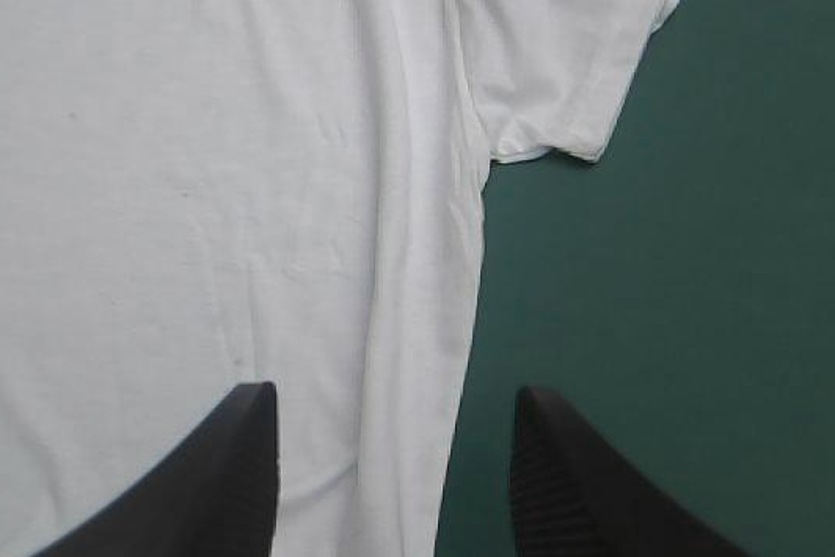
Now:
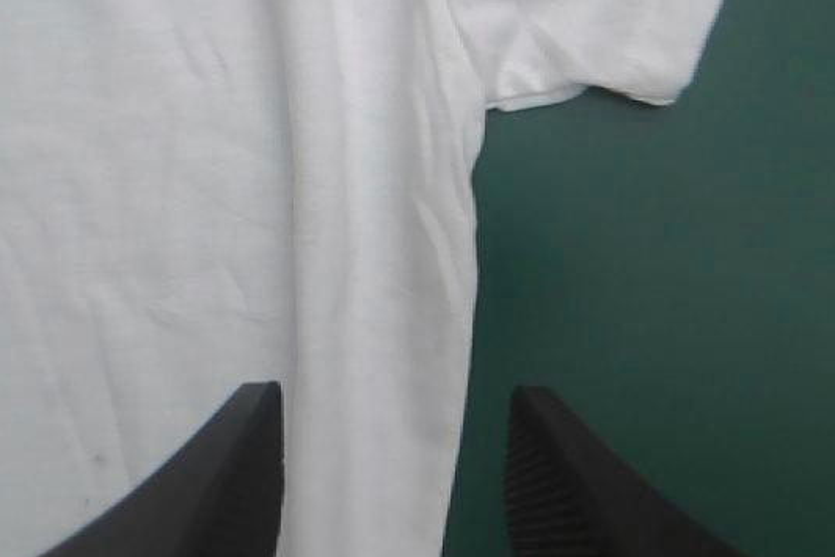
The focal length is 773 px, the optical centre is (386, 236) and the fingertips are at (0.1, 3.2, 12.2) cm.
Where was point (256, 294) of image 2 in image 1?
[348, 262]
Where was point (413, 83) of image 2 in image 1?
[450, 140]
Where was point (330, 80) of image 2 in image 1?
[403, 138]
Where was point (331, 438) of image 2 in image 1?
[389, 350]
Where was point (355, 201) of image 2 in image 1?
[413, 210]
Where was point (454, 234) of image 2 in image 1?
[471, 221]
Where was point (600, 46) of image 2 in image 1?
[554, 127]
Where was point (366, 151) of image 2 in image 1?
[421, 182]
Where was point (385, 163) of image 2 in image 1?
[432, 188]
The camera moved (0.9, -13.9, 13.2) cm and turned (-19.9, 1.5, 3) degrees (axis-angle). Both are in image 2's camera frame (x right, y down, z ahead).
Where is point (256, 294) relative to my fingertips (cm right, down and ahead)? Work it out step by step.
In image 1: (348, 262)
Lens distortion: small
With the camera's turn undone = (348, 262) rotated by (19.9, -1.5, -3) degrees = (319, -12)
Disparity in y = -12 − 294 = -306 px
Pixels from centre = -12 − 236 = -248 px
Depth = (focal length × move down − pixels from centre × move ahead) / disparity = (773 × (-13.9) − (-248) × 13.2) / (-306) = (-10744.7 − (-3273.6)) / (-306) = -7471.1 / (-306) = 24.4 cm
Right of the camera = (x − centre x) × depth / focal length = (256 − 386) × 24.4 / 773 = -4.1 cm
Down from the camera = (y − centre y) × depth / focal length = (294 − 236) × 24.4 / 773 = 1.8 cm
From the fingertips = (right, down, depth) − fingertips = (-4.1, 1.8, 24.4) − (0.1, 3.2, 12.2) = (-4.2, -1.4, 12.2) cm
If I closed now, would that point be between the fingertips? no
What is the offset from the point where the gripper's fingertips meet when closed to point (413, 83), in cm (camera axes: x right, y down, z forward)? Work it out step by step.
In image 1: (450, 140)
Lens distortion: small
With the camera's turn undone = (450, 140) rotated by (19.9, -1.5, -3) degrees = (422, -160)
Disparity in y = -160 − 83 = -243 px
Pixels from centre = -160 − 236 = -396 px
Depth = (focal length × move down − pixels from centre × move ahead) / disparity = (773 × (-13.9) − (-396) × 13.2) / (-243) = (-10744.7 − (-5227.2)) / (-243) = -5517.5 / (-243) = 22.7 cm
Right of the camera = (x − centre x) × depth / focal length = (413 − 386) × 22.7 / 773 = 0.8 cm
Down from the camera = (y − centre y) × depth / focal length = (83 − 236) × 22.7 / 773 = -4.5 cm
From the fingertips = (right, down, depth) − fingertips = (0.8, -4.5, 22.7) − (0.1, 3.2, 12.2) = (0.7, -7.7, 10.5) cm
If I closed now, would that point be between the fingertips? no
